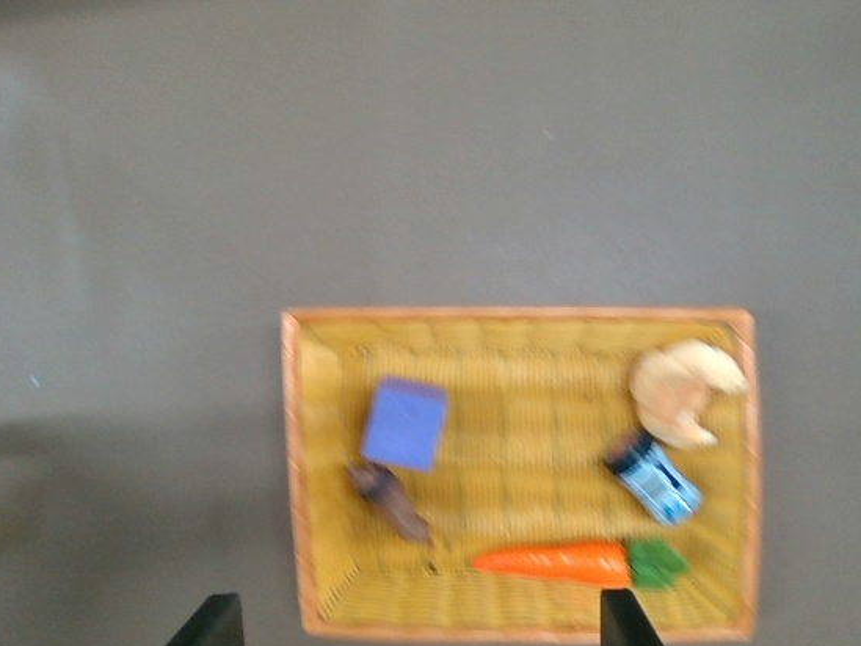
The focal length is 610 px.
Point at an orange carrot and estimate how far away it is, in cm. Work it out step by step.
Position in the image: (595, 563)
Endpoints: (474, 565), (628, 565)
Span in the image = 628 − 474 = 154 px
Real span ≈ 14.1 cm
Distance = focal length × real span ÷ span in the image = 610 × 14.1 ÷ 154 = 55.9 cm
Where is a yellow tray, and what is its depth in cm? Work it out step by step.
Position in the image: (532, 377)
Endpoints: (291, 476), (760, 474)
Span in the image = √((760 − 291)² + (476 − 474)²) = 469 px
Real span ≈ 39.7 cm
Distance = focal length × real span ÷ span in the image = 610 × 39.7 ÷ 469 = 51.6 cm
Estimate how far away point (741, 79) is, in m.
0.553
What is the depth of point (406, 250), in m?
0.569
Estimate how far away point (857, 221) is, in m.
0.558
